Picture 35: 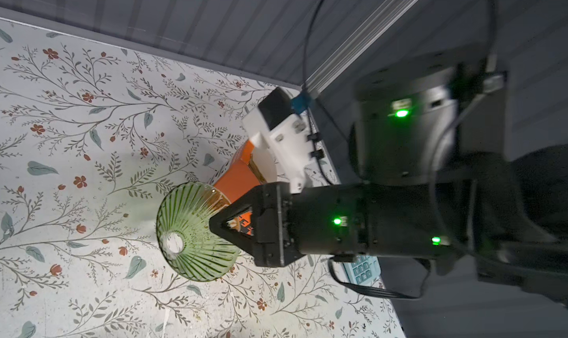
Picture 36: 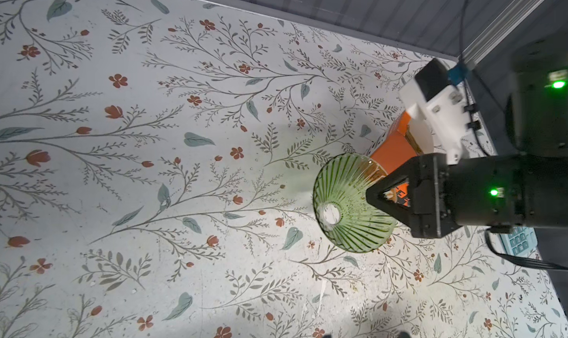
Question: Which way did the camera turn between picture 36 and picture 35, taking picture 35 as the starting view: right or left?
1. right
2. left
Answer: 2.

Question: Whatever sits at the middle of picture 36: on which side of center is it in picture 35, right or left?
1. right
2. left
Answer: 2.

